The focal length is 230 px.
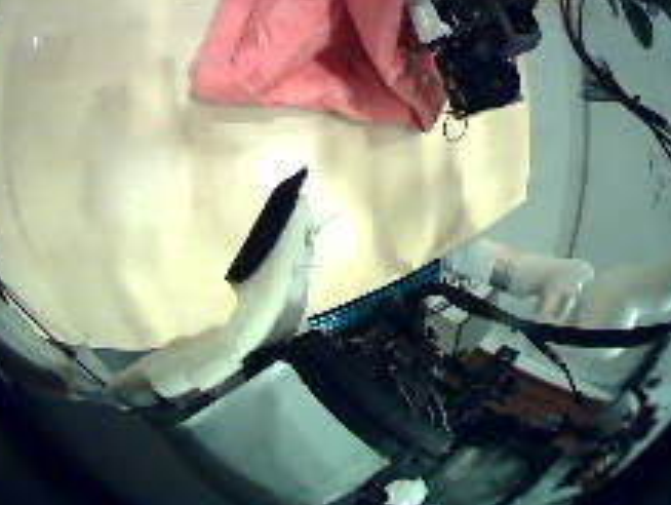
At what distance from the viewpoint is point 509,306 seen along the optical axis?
1.265m

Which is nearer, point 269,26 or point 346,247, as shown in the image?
point 269,26

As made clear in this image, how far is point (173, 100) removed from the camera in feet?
0.529

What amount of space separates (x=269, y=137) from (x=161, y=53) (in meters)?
0.142

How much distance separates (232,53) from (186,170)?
12.3 centimetres

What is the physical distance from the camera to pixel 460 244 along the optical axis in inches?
19.75

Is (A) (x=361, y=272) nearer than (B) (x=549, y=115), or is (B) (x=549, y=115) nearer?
(A) (x=361, y=272)

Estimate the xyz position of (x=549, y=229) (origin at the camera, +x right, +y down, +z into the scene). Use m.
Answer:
(1.045, 0.011, 0.923)

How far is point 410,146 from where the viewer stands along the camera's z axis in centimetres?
30.8

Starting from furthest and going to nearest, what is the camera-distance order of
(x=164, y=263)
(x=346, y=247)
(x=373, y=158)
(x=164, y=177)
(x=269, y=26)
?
(x=346, y=247) > (x=373, y=158) > (x=164, y=263) > (x=164, y=177) > (x=269, y=26)

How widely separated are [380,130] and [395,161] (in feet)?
0.173

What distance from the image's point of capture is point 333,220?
0.988 feet

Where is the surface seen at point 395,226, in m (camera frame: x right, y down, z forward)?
(0.091, -0.037, 0.358)

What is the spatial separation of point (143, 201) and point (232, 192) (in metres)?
0.094

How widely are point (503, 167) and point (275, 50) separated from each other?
1.934ft

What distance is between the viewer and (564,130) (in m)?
0.647

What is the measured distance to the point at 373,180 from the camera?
0.302 meters

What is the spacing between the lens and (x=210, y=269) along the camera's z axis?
0.850ft

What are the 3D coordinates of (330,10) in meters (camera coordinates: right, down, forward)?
(-0.007, -0.181, 0.113)

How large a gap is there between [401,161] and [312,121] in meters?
0.150

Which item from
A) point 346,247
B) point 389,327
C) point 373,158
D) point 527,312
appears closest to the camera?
point 373,158

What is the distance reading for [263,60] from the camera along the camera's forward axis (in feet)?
0.391
